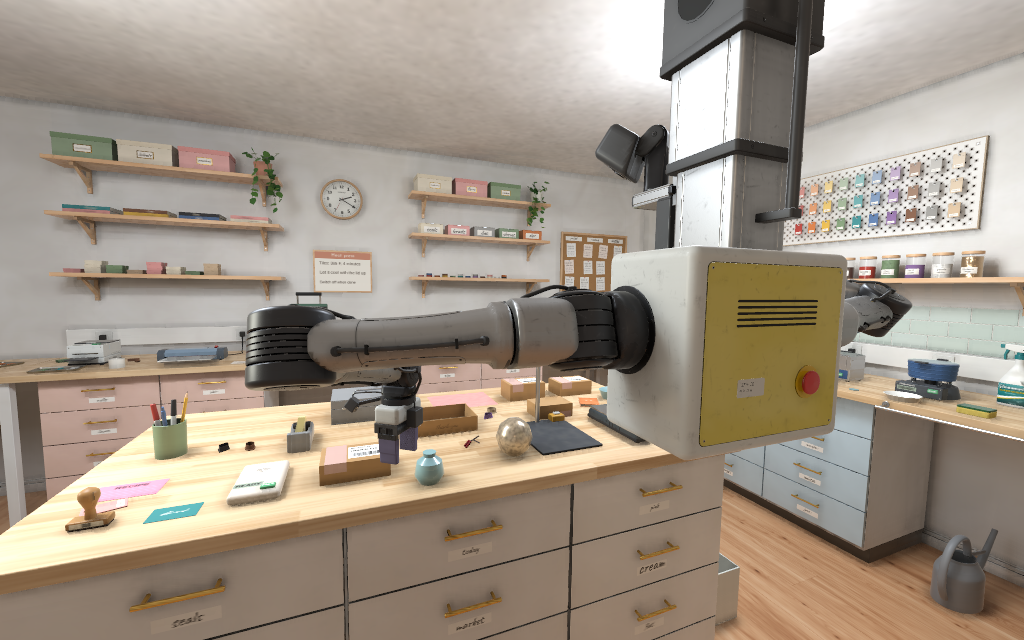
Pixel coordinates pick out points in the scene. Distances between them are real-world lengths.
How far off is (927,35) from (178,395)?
4139mm

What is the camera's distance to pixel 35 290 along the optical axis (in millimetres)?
2527

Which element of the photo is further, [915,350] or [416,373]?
[915,350]

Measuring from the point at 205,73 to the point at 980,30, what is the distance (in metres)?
3.583

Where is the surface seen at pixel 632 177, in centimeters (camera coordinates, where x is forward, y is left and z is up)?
(78.0, -23.2, 27.5)

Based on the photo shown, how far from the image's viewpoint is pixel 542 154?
3.335m

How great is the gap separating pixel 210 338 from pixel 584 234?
318.1cm

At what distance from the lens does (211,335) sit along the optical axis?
2862 millimetres

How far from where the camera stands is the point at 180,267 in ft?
8.687

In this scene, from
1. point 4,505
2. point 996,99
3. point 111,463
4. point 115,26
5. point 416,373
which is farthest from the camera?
point 4,505

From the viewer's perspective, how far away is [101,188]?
2604 millimetres

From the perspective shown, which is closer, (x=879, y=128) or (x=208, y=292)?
(x=879, y=128)

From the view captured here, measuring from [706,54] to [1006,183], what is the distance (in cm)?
244.6

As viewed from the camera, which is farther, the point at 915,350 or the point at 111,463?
the point at 915,350

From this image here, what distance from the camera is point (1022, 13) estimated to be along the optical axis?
1.582 m

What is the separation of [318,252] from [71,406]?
1615 millimetres

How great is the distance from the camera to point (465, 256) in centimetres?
353.0

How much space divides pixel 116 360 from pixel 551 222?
3231 millimetres

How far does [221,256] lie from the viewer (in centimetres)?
287.2

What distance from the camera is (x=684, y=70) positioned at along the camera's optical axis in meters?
0.606

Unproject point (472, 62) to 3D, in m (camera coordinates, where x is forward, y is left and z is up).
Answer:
(1.979, 0.193, 1.259)

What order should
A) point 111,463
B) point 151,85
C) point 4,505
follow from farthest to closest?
point 4,505 > point 151,85 > point 111,463

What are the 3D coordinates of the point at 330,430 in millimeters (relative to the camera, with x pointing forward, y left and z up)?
(1304, 585, -356)
